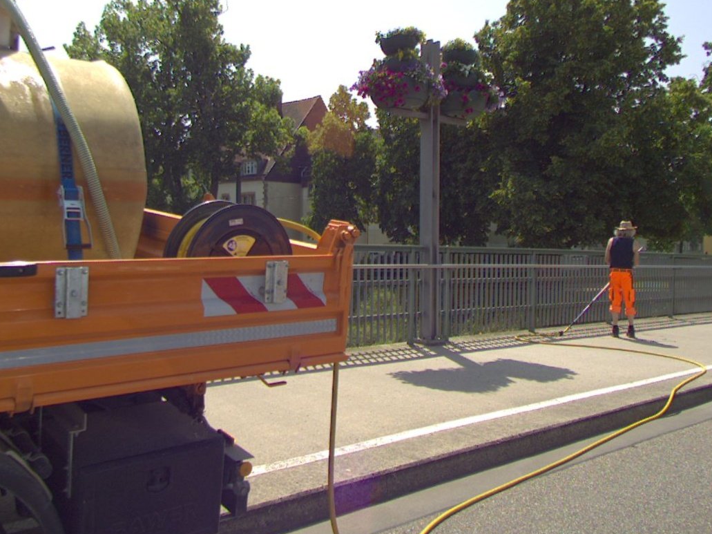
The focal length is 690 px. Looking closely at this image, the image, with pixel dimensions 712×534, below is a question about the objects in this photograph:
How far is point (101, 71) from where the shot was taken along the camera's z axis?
2.80m

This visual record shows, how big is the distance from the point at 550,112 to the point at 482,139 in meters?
4.34

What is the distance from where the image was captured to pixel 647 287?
13.8 metres

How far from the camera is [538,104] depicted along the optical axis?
30897 millimetres

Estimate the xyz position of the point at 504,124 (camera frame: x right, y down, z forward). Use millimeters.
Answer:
(7052, -6634, 33605)

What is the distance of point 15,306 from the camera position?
196 cm

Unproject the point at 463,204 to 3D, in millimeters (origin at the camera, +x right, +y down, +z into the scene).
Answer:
(5444, -3131, 36041)

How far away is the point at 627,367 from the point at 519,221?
2117 centimetres

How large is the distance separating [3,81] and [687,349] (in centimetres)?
960

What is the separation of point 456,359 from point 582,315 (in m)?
4.82

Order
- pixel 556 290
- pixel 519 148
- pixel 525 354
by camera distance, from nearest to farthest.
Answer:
pixel 525 354 → pixel 556 290 → pixel 519 148

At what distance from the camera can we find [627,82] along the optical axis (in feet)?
96.0

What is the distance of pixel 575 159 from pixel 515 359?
23.9 metres

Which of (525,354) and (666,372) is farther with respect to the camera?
(525,354)

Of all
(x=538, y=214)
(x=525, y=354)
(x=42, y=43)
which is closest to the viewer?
(x=42, y=43)

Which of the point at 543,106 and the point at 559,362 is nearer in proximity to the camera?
the point at 559,362

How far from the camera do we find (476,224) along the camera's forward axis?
3633 centimetres

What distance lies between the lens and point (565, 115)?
112 feet

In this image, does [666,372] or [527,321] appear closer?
[666,372]

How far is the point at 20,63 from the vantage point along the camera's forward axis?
254 cm

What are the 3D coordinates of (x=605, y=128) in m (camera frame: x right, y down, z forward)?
(10.13, -5.49, 29.08)

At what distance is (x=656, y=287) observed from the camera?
46.0 feet

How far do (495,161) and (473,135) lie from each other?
2.12m
